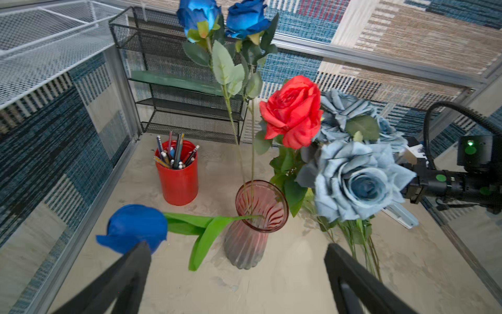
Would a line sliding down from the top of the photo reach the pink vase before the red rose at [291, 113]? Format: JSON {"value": "no"}
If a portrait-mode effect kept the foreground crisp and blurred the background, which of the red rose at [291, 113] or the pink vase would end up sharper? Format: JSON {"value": "the red rose"}
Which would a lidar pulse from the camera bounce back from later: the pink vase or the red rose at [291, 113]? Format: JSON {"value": "the pink vase"}
